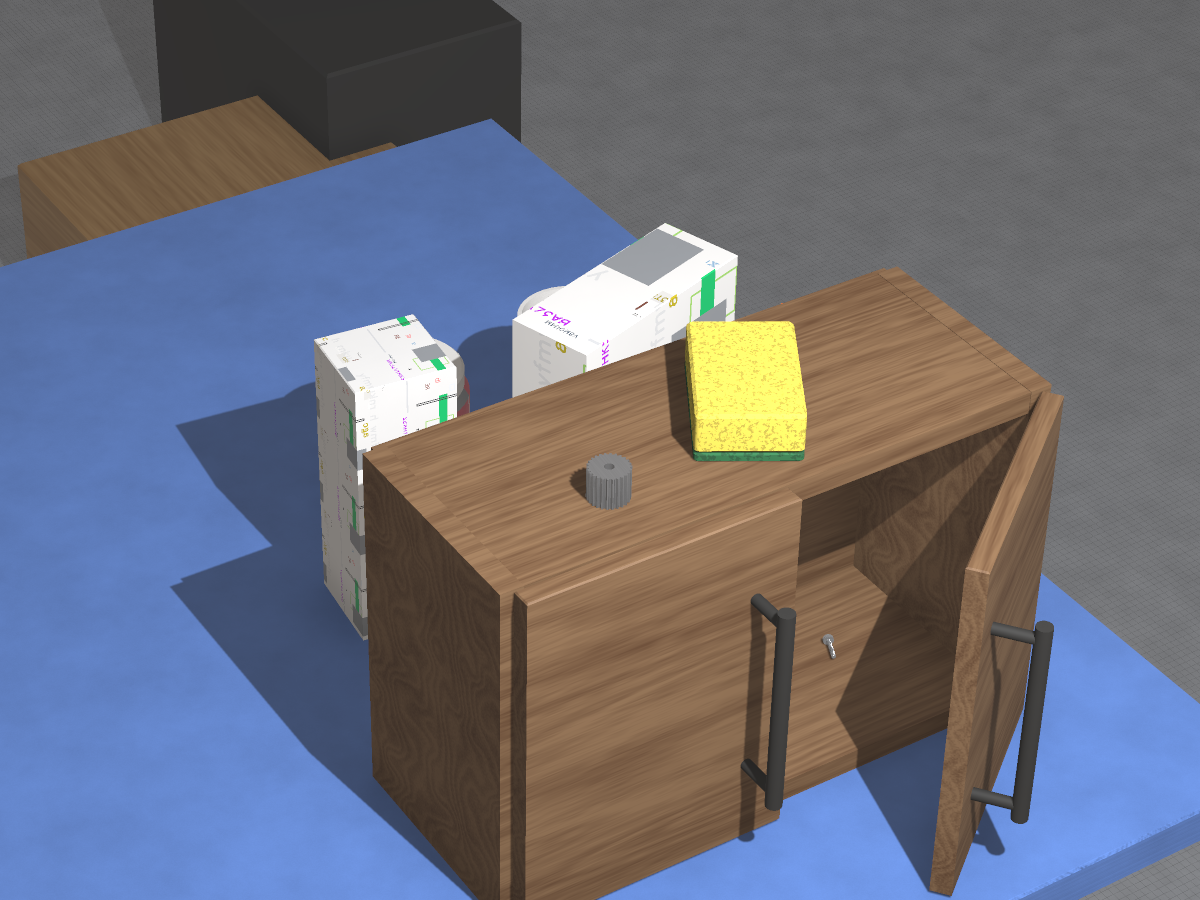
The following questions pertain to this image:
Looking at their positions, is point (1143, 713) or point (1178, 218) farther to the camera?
point (1178, 218)

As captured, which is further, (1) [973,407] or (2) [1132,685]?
(2) [1132,685]

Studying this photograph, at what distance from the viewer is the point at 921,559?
2.037m

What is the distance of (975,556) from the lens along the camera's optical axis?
5.707 feet

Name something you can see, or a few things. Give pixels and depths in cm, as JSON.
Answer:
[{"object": "sponge", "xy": [745, 391], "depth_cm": 180.9}]

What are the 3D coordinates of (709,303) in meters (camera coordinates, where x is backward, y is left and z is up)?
(-2.026, -0.072, 0.096)

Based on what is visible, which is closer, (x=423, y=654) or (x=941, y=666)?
(x=423, y=654)

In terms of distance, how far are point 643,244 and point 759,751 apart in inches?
14.24

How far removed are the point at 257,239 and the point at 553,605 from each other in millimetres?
835

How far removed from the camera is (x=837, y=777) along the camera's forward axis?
6.440 ft

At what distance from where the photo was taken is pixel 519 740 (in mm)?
1764

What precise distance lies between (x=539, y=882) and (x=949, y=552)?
36.9 centimetres

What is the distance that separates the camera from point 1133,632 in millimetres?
3422

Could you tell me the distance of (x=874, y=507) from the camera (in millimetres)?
2067

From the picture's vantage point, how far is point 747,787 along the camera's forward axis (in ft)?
6.208

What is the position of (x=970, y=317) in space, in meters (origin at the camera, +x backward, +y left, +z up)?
(-3.927, -0.470, 0.168)

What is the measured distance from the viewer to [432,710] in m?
1.837

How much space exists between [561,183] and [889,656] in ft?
2.158
